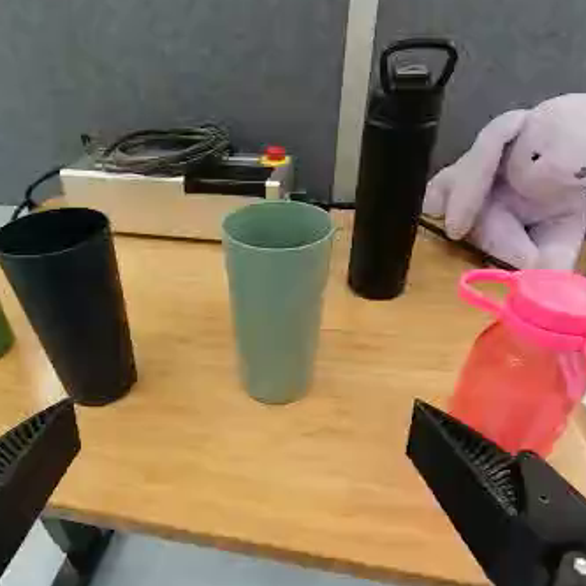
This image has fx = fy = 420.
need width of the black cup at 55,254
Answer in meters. I'd put it at 0.074 m.
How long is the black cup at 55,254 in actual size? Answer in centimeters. I'd say 16.9 cm.
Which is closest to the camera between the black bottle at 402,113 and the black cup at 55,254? The closer one is the black cup.
